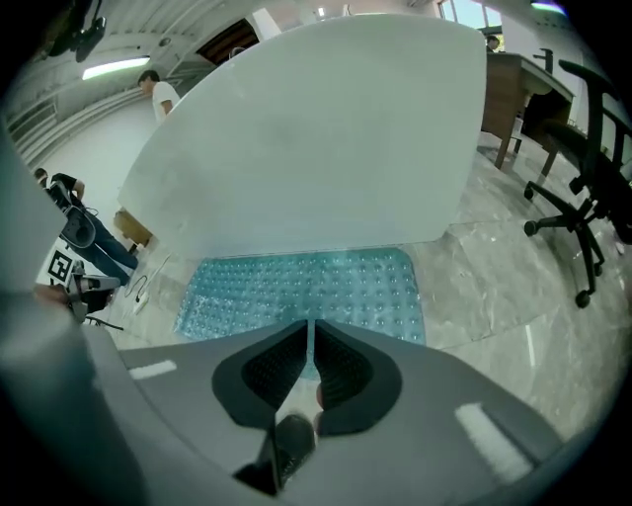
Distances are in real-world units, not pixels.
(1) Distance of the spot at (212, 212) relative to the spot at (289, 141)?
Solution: Around 346 mm.
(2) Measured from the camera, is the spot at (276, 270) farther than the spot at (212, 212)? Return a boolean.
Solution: True
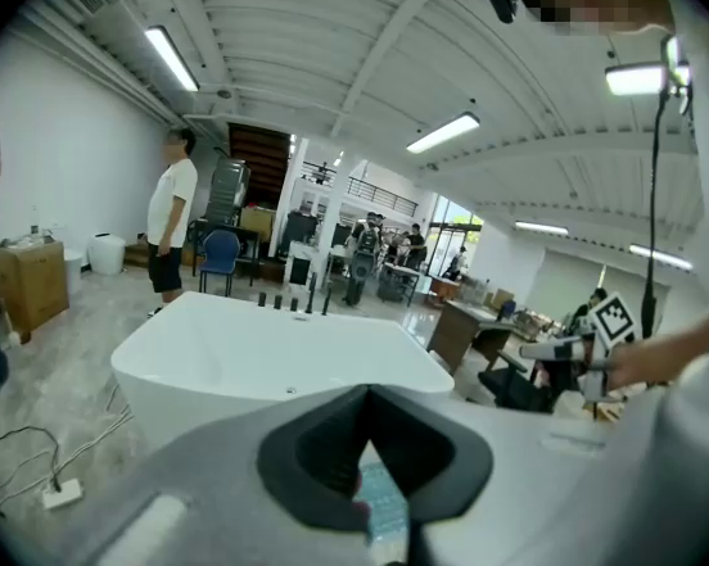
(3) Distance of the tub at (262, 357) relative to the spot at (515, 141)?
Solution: Around 3423 mm.
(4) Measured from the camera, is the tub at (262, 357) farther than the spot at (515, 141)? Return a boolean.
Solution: False
